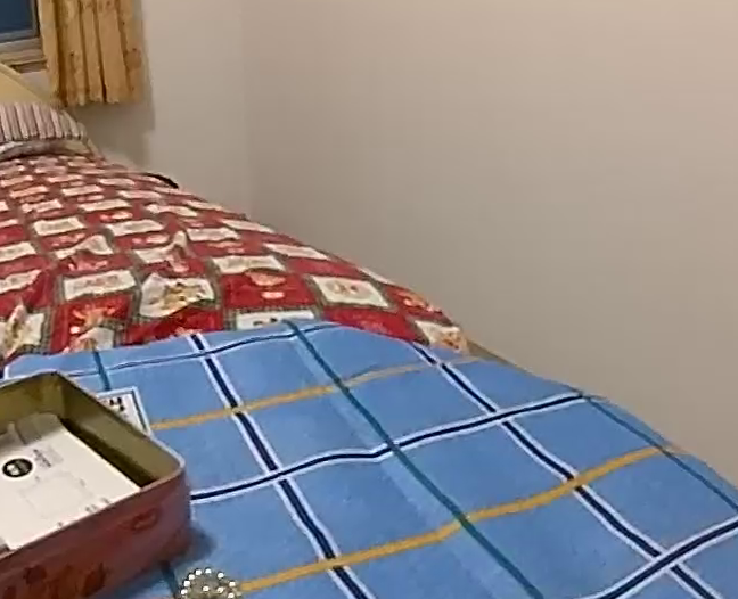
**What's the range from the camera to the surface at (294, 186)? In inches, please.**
The depth is 95.4 inches.

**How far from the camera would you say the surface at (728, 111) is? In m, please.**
I'd estimate 1.126 meters.

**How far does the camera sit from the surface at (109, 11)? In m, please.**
Around 2.116 meters.

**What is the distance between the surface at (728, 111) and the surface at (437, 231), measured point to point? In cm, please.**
Best guess: 89.4 centimeters.

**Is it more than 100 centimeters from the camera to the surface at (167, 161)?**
Yes

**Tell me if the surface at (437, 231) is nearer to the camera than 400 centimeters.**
Yes

